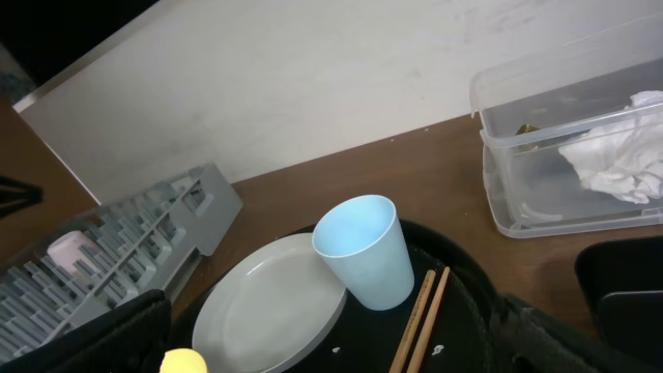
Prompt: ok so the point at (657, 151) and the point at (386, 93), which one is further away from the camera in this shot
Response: the point at (386, 93)

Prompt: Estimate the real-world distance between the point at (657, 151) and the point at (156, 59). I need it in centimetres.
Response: 76.0cm

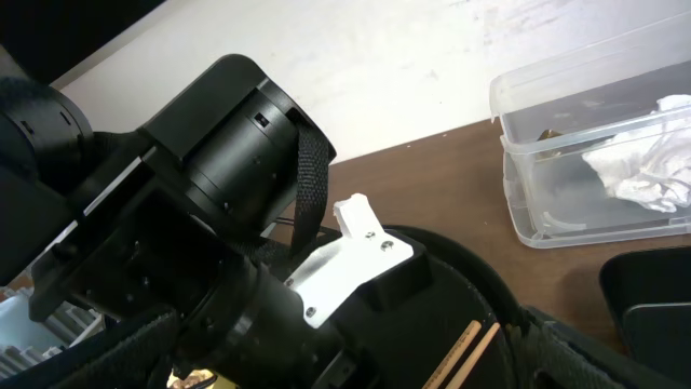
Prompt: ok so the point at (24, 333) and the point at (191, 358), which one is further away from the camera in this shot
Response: the point at (24, 333)

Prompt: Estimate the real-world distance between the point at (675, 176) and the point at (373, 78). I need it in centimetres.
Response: 41.8cm

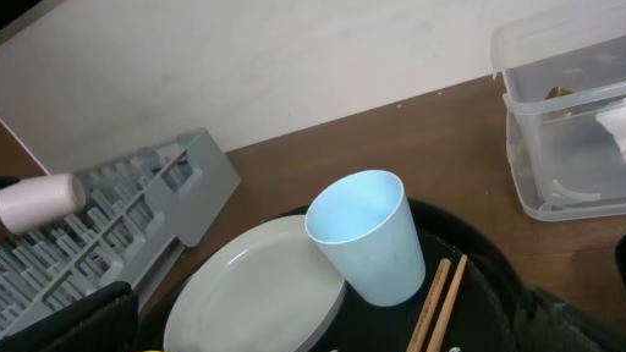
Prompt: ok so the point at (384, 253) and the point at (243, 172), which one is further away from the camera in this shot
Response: the point at (243, 172)

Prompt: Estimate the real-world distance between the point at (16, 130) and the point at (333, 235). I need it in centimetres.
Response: 95.9cm

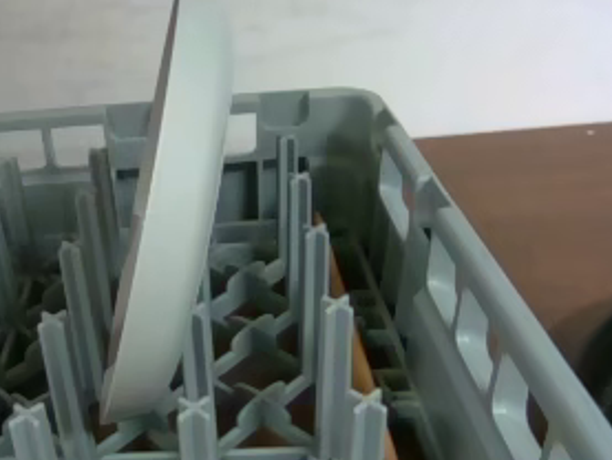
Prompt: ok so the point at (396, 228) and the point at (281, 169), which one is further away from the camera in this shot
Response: the point at (281, 169)

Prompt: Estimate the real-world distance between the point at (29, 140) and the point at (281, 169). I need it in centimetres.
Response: 16.3cm

